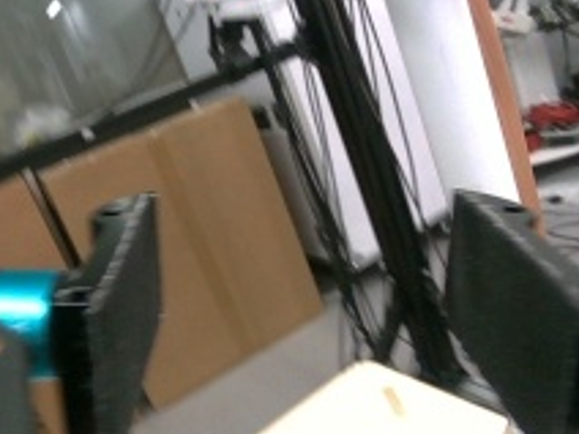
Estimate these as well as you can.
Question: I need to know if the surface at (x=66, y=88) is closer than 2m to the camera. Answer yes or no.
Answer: no

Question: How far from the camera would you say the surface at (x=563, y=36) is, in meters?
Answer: Looks like 3.269m.

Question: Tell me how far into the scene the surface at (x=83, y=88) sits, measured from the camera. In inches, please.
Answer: Depth: 106.4in.

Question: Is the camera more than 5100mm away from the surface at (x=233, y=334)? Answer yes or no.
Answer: no

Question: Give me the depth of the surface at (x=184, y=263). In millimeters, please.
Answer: Roughly 2047mm.

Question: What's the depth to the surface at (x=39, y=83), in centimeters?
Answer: I'd estimate 260.5cm.

